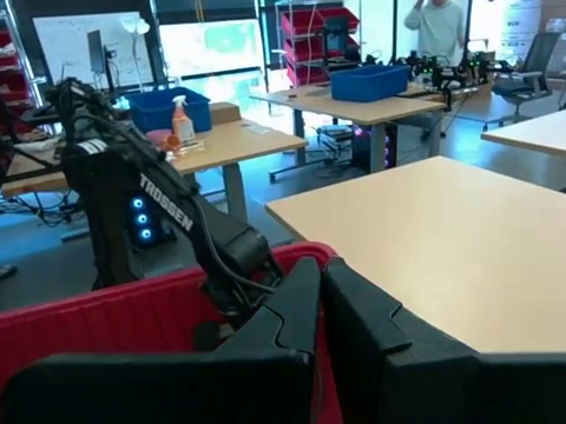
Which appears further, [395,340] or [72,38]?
[72,38]

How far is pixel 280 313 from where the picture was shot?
2.81 inches

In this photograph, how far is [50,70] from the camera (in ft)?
11.412

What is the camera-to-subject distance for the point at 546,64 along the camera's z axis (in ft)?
13.490

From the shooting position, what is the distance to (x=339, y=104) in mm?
3042

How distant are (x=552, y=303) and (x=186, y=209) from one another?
66.9 centimetres

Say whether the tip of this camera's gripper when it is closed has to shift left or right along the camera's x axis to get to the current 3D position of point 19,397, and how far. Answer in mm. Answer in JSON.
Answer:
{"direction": "left", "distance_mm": 37}

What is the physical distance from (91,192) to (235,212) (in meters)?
1.819

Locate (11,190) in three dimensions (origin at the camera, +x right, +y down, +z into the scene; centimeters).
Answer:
(-127.1, -10.2, 180.3)

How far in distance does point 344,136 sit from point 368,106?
90.8 centimetres

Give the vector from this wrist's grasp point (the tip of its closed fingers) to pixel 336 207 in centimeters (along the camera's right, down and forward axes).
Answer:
(14.5, -3.0, 102.2)

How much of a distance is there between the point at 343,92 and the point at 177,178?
283.7 cm

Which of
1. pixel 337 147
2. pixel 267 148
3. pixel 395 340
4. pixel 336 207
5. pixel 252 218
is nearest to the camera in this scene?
pixel 395 340

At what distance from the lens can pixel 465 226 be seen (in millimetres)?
959

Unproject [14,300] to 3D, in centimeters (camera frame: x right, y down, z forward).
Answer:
(-155.0, 51.5, 223.4)

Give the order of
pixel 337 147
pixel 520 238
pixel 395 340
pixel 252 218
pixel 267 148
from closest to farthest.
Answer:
1. pixel 395 340
2. pixel 520 238
3. pixel 267 148
4. pixel 252 218
5. pixel 337 147

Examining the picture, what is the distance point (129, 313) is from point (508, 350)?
1.892 feet

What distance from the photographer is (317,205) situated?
116.1cm

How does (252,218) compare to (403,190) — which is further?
(252,218)

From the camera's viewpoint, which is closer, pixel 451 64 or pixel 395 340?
pixel 395 340

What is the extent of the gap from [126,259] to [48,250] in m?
2.577

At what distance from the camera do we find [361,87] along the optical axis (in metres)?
2.935

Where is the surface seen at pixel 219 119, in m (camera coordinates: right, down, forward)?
(-0.441, -0.648, 2.689)

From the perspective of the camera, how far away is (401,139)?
3.591m

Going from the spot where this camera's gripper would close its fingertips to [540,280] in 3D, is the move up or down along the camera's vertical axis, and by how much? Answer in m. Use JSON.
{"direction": "down", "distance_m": 0.120}

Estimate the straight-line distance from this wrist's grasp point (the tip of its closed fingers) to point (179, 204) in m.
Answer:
0.376

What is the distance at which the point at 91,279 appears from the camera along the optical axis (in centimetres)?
237.1
